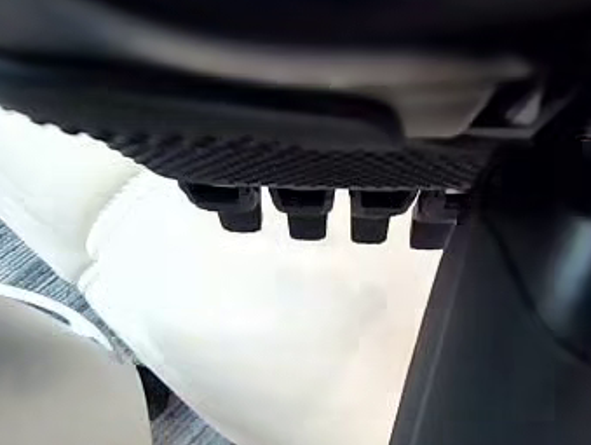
Prompt: I want the depth gap: how far behind the surface at (25, 395) is the surface at (290, 325)? (Unit: centimeters) Format: JSON
Response: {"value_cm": 7.3}

Prompt: Looking at this photo, is the surface at (143, 65) or the surface at (366, 328) farther from where the picture was taken? Format: JSON
Response: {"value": "surface at (366, 328)"}

Prompt: Can you tell if the surface at (260, 157) is more than 10 cm away from the camera? Format: JSON
Response: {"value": false}

Prompt: What's the camera's distance to the surface at (267, 379)? (Unit: centimeters) Format: JSON
Response: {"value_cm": 23.0}

Prompt: At what distance from the camera does the surface at (516, 227) appear? (Unit: centimeters) Format: JSON
Response: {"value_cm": 5.1}

Prompt: Taking depth into account, what's the distance between the surface at (25, 395) and the surface at (516, 227)? (Unit: centimeters) Format: JSON
Response: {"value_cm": 14.8}

Prompt: Could you tell me how far apart the surface at (290, 325) and the surface at (260, 157) really are? (Unit: centimeters) Format: JSON
Response: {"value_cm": 16.1}

